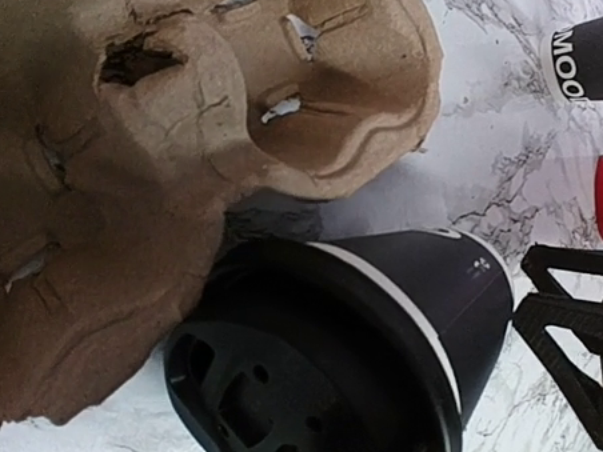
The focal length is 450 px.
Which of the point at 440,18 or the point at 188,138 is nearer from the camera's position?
the point at 188,138

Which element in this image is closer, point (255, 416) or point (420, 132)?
point (255, 416)

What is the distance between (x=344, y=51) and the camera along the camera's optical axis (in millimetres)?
174

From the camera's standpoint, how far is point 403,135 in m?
0.153

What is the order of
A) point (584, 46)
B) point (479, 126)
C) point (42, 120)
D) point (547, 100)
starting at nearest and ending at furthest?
point (42, 120)
point (479, 126)
point (584, 46)
point (547, 100)

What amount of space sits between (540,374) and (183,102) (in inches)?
14.16

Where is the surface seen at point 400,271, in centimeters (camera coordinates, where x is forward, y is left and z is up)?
(12.1, -2.7, -1.2)

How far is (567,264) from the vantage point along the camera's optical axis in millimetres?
213

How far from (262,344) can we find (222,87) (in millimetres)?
64

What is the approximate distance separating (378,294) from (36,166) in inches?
4.08

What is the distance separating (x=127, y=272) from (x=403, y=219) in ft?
0.485

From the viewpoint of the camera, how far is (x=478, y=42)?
0.874 feet

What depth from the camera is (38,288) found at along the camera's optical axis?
102mm

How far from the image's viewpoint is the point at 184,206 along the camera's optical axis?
0.111m

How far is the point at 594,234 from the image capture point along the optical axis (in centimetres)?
41.5

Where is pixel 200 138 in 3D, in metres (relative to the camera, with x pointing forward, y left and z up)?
(0.108, 0.025, 0.022)

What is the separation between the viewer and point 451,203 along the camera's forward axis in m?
0.244

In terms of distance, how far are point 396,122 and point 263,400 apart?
0.331 ft

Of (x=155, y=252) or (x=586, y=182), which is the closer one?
(x=155, y=252)

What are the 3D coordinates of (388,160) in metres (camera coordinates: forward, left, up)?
(0.150, -0.029, 0.022)

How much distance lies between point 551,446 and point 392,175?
0.350 m

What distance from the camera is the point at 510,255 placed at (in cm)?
28.8

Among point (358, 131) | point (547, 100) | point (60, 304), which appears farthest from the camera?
point (547, 100)
